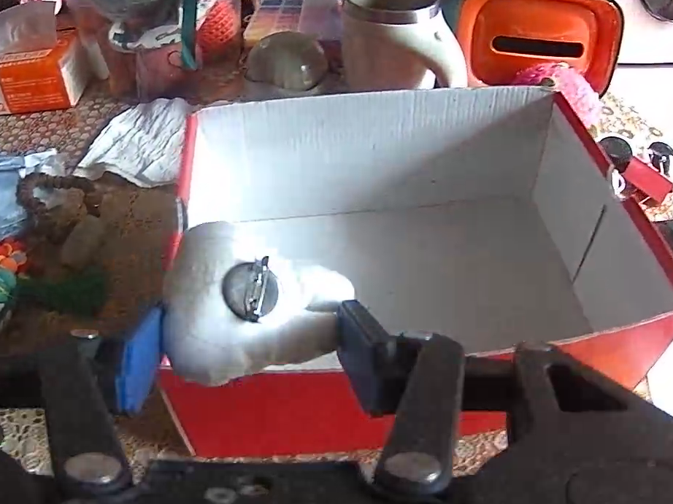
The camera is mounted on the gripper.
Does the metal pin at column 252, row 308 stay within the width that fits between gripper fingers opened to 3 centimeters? Yep.
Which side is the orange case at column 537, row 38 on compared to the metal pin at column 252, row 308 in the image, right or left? Right.
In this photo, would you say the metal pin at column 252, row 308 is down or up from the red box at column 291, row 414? Up.
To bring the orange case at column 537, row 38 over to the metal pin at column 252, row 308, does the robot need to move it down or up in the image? Down.
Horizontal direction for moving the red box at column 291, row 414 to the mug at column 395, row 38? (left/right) Right.
